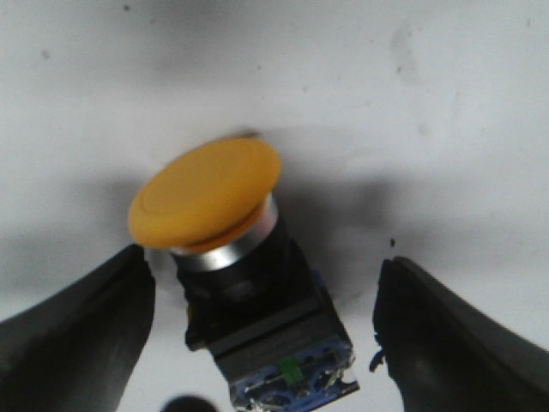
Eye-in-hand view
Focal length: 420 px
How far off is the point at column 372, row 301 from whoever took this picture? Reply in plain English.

0.145 m or so.

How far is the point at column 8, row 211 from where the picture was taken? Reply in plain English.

It's roughly 0.112 m from the lens.

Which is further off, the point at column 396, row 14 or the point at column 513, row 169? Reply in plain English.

The point at column 513, row 169, by depth.

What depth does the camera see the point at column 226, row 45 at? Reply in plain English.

It's roughly 0.106 m from the lens.

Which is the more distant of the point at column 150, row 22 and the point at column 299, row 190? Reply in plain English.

My answer is the point at column 299, row 190.

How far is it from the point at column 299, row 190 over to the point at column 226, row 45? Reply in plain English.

0.046 m or so.

